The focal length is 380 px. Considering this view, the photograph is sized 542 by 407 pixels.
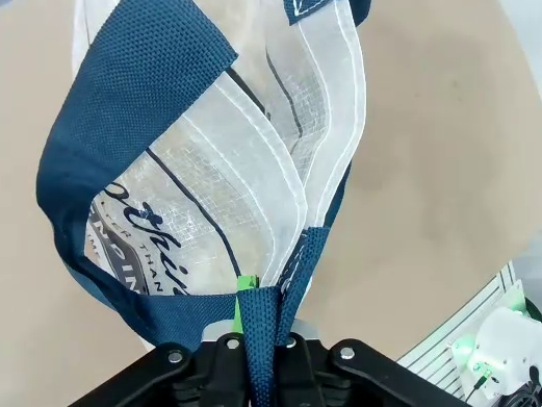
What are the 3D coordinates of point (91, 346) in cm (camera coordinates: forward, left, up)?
(34.4, 18.9, -14.8)

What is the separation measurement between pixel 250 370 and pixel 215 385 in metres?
0.015

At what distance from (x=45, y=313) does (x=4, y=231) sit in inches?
3.74

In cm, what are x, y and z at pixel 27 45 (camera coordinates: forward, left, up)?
(32.2, 26.4, 17.2)

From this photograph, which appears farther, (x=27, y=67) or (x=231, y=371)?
(x=27, y=67)

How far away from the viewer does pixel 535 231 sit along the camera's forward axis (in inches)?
20.45

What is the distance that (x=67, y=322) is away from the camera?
33.7cm

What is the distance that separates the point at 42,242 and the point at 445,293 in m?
0.494

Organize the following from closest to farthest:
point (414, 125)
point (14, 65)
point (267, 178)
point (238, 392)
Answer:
1. point (238, 392)
2. point (267, 178)
3. point (14, 65)
4. point (414, 125)

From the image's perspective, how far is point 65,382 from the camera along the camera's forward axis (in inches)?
13.10

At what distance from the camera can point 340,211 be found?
1.374 feet

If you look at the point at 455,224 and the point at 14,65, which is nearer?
the point at 14,65

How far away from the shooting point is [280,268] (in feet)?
0.422

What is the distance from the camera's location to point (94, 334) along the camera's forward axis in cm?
34.5

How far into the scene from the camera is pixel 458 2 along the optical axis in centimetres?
47.6

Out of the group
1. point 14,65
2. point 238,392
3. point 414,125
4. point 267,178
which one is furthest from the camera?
point 414,125

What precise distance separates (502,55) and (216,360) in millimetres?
632

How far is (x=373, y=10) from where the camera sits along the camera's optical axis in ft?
1.417

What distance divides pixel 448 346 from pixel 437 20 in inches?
22.75

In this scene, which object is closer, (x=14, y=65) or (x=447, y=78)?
(x=14, y=65)

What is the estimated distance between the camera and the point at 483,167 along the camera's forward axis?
1.579ft

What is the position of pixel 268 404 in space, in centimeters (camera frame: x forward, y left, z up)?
(9.8, 0.1, -5.8)
